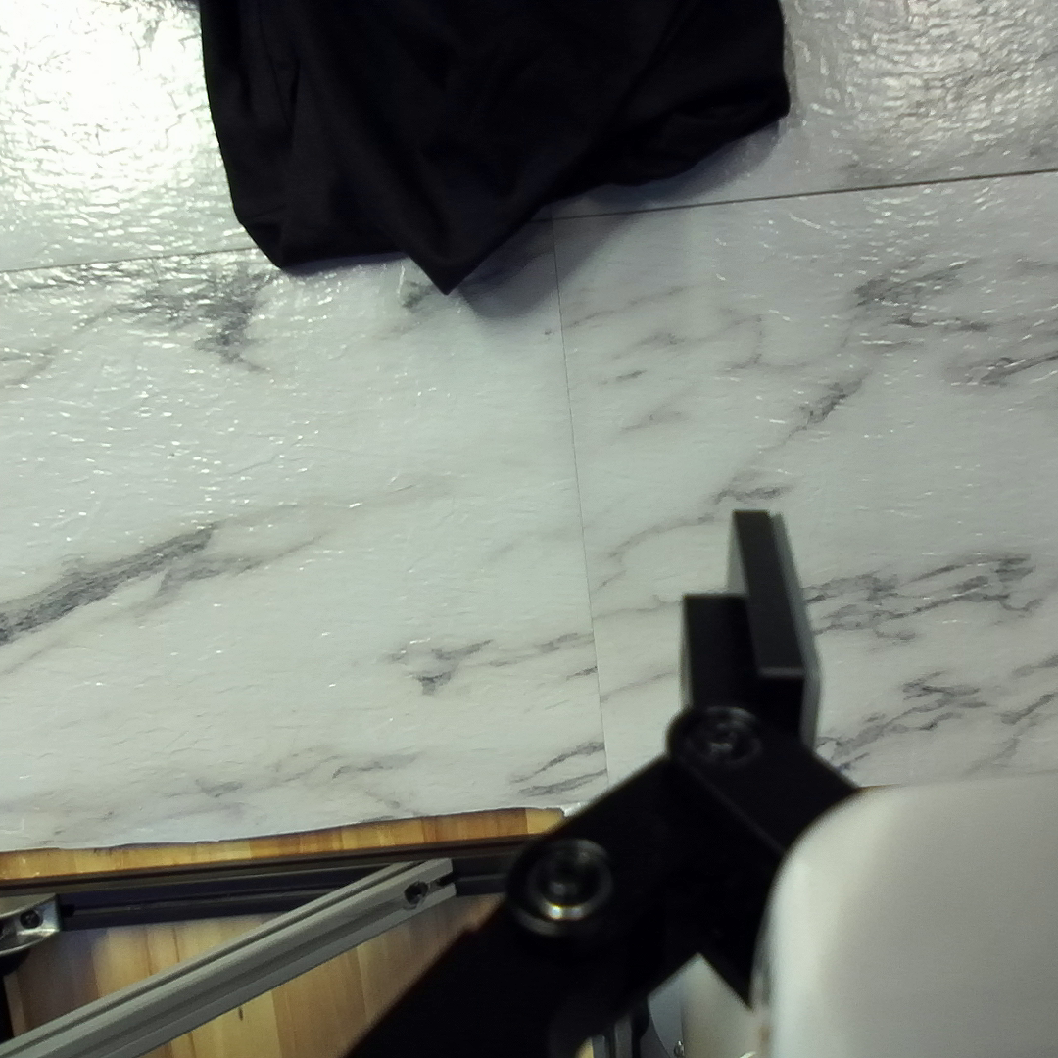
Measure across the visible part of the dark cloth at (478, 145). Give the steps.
True span ≈ 21.5 cm
Edge pixels: (219, 145), (719, 145)
Apparent span = 719 - 219 = 500 px
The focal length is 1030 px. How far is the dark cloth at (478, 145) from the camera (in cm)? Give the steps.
Distance from the camera = focal length * true span / apparent span = 1030 * 21.5 / 500 = 44.3 cm
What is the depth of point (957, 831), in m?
0.075
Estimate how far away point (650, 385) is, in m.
0.466
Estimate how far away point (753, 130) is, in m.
0.447
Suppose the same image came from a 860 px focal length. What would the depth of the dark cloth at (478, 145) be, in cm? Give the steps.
Distance from the camera = focal length * true span / apparent span = 860 * 21.5 / 500 = 37.0 cm
